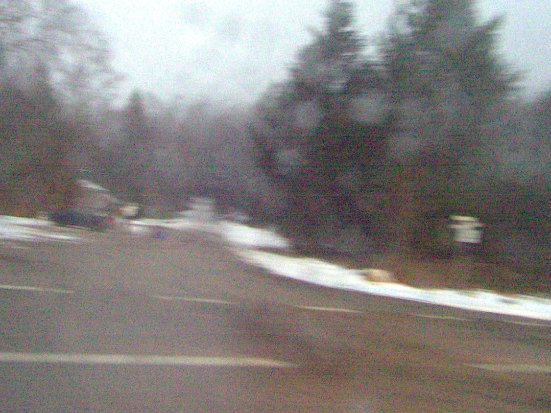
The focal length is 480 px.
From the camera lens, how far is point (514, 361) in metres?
7.42

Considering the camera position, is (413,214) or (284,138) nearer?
(413,214)

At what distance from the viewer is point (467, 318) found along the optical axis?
11916 millimetres

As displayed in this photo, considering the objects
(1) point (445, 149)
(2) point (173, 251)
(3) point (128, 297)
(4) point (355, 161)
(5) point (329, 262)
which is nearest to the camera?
(3) point (128, 297)

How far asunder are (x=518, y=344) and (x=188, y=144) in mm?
56043

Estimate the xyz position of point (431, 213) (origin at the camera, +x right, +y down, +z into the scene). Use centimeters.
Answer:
(933, 40, 3031)

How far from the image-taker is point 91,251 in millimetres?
15852

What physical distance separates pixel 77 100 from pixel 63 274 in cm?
2634

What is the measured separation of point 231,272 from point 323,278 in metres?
4.81

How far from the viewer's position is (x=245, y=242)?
127ft

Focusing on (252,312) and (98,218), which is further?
(98,218)

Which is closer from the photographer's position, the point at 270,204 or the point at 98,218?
the point at 98,218

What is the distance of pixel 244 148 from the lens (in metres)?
34.0

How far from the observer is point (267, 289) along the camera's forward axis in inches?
463

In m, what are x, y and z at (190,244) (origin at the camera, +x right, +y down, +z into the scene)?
(-4.94, 2.11, 27.47)

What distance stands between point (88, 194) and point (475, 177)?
25144 mm

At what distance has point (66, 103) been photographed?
30737 millimetres

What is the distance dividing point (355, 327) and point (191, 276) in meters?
5.46

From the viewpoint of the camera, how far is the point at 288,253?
3155cm

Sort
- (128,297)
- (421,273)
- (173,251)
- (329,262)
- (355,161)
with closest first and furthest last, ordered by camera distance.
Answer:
(128,297), (421,273), (173,251), (329,262), (355,161)

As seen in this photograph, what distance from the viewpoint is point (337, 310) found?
32.6 feet

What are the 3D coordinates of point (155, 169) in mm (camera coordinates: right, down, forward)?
(-15282, -4613, 60625)

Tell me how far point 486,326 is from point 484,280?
404 inches
